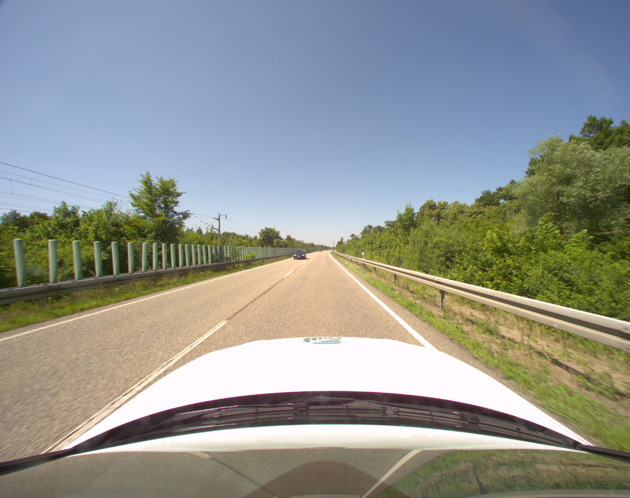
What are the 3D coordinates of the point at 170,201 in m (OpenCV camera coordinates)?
(-9.82, -3.00, 15.50)

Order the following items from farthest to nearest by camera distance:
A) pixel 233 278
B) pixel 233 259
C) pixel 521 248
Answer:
pixel 233 259, pixel 233 278, pixel 521 248

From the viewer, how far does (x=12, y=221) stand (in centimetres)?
3388

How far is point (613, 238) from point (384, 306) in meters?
14.0

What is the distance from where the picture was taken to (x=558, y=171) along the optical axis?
40.9 feet

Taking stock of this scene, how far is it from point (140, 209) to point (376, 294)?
16.0 metres

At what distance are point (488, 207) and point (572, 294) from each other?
49.5 metres

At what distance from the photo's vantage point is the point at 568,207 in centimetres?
1240

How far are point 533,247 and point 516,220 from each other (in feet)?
39.4

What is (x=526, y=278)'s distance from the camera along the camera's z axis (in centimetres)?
655

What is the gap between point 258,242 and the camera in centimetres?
4943

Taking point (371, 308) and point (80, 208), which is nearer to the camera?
point (371, 308)

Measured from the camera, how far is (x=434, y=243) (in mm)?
13223

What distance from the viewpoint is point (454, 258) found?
39.7 feet

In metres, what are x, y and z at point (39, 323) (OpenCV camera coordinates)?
(-6.22, 1.66, 5.24)

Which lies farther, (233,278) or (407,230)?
(407,230)

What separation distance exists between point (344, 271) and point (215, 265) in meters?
8.82

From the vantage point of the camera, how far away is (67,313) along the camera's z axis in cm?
598

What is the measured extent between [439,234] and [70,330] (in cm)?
1475

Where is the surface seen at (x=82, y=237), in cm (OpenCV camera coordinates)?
(-1395, -59, 1388)

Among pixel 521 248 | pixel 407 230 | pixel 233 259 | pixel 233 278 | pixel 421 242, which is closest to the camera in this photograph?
pixel 521 248

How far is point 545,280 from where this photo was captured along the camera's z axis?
5986 mm

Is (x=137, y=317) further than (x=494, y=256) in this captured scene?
No
